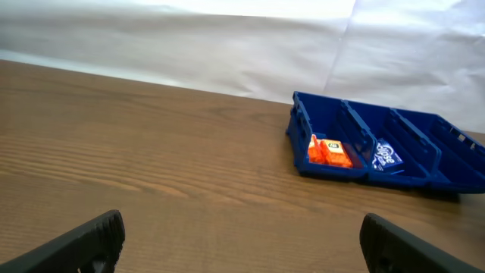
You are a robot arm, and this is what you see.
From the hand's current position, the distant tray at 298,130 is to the right.
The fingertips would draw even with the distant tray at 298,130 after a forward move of 0.310m.
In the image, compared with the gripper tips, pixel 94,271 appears lower.
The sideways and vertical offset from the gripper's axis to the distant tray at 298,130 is 0.084m right and 0.100m down.
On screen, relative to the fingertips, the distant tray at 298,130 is higher.
